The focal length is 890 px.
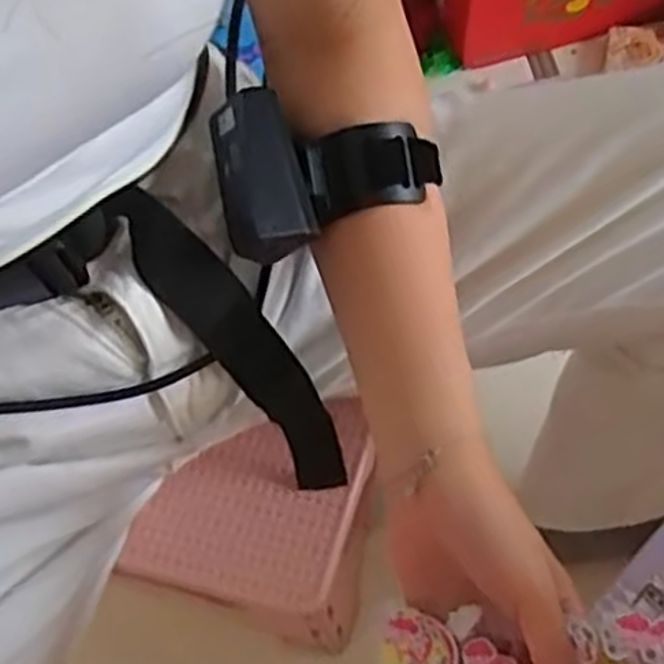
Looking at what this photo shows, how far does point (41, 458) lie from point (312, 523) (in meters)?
0.188

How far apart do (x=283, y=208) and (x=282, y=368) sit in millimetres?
95

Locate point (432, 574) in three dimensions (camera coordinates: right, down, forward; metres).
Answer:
(0.045, 0.108, 0.394)

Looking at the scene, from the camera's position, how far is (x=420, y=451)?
0.376 metres

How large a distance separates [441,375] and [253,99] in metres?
0.142

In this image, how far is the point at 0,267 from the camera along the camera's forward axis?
34.8 cm

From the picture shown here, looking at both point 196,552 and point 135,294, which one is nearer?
point 135,294

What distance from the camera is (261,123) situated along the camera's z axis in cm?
38.0

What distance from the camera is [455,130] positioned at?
1.547ft

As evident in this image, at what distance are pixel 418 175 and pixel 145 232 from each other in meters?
0.121

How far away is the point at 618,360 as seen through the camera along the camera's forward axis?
54.5cm

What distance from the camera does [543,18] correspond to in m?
0.939

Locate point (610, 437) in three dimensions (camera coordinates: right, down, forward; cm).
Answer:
(19.0, 7.2, 59.1)

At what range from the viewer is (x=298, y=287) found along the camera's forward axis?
47.4 centimetres

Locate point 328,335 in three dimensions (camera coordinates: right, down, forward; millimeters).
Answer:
(-1, 2, 480)

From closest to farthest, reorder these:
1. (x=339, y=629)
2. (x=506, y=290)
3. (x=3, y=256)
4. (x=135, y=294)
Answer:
(x=3, y=256)
(x=135, y=294)
(x=506, y=290)
(x=339, y=629)

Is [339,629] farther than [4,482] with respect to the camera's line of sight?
Yes

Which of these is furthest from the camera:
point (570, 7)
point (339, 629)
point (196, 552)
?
point (570, 7)

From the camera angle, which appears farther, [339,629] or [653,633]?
[339,629]

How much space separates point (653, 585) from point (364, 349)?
221mm

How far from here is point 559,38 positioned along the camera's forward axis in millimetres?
981

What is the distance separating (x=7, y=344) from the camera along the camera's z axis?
384 millimetres

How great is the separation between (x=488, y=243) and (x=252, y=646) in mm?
441
